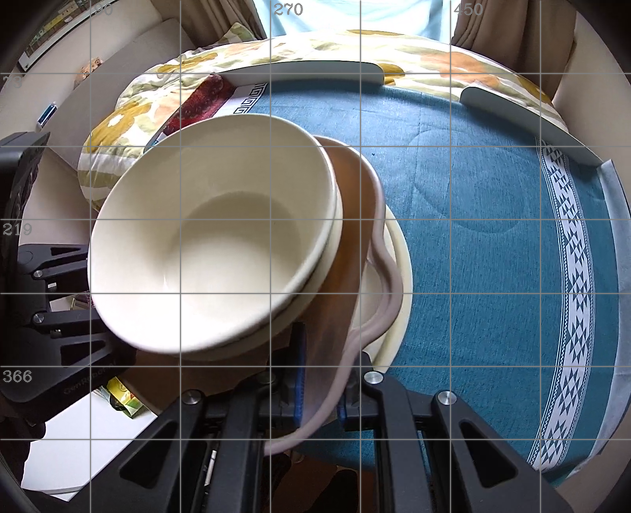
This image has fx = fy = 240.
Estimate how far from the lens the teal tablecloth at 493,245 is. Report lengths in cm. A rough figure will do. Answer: 16 centimetres.
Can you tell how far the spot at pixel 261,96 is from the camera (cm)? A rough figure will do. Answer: The depth is 27 centimetres.
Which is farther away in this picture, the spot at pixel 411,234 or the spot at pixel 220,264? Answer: The spot at pixel 411,234, I'd say.
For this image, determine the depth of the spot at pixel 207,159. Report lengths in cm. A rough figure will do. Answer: Roughly 12 centimetres from the viewpoint.
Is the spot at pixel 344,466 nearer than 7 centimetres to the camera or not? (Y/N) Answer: N
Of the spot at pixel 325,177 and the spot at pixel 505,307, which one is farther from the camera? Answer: I'd go with the spot at pixel 505,307.
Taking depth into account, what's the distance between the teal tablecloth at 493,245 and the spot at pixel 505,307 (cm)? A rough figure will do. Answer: Straight line: 5 centimetres.
